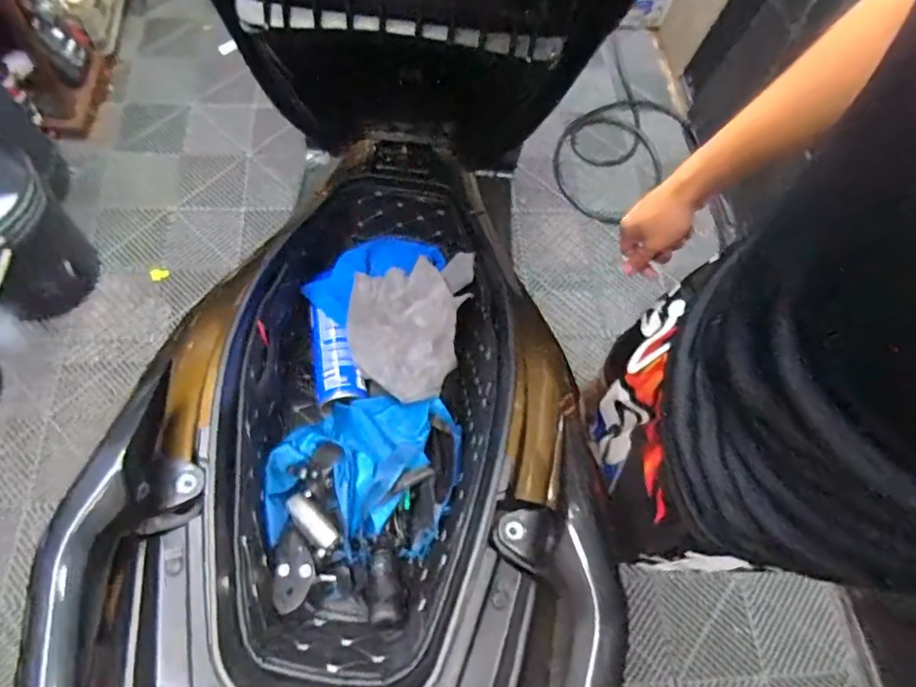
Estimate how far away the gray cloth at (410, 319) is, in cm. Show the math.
Edge pixels: (418, 257), (418, 401)
Actual size ≈ 19.0 cm
Size in pixels = 401 - 257 = 144 px
Focal length ≈ 550 px
Depth = focal length * actual size / size in pixels = 550 * 19.0 / 144 = 72.6 cm
